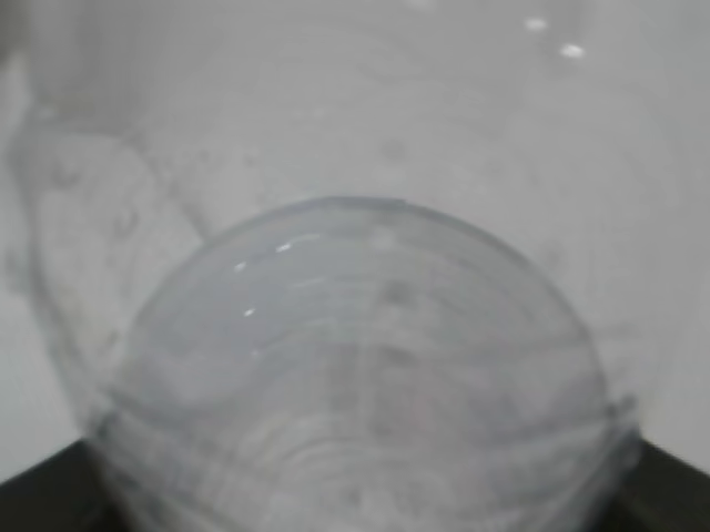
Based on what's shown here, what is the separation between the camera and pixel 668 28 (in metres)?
0.32
